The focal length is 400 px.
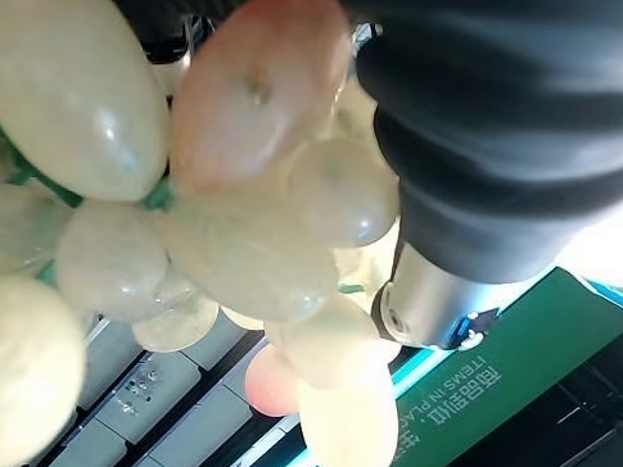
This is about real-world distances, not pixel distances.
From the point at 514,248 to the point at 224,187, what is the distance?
0.171 feet

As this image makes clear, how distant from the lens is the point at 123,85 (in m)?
0.070

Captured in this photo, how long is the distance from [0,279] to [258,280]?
53 millimetres

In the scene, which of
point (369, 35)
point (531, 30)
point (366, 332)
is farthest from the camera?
point (366, 332)

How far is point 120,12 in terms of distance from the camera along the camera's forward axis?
7.4cm

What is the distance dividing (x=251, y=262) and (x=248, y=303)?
10 mm

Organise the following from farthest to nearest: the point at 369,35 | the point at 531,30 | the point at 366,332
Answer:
the point at 366,332
the point at 369,35
the point at 531,30

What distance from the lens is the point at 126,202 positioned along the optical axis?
8.4cm

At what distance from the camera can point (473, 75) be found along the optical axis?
0.153 feet

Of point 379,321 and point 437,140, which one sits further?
point 379,321

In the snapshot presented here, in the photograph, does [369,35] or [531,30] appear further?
[369,35]

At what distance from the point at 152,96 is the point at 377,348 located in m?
0.077

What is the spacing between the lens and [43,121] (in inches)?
2.59

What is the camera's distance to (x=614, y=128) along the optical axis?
4.3cm

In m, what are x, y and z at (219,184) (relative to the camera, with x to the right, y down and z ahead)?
(-0.019, -0.010, 0.079)

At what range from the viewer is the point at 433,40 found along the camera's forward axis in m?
0.047

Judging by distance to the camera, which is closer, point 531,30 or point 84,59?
point 531,30

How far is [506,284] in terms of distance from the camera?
0.073 m

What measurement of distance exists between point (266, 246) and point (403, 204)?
29mm

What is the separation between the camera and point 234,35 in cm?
7.3

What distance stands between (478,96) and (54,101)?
6.5 cm

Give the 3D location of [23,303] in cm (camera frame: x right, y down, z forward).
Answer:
(-5.8, 1.4, 7.7)

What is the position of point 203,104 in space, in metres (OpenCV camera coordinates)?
(-0.021, -0.024, 0.075)
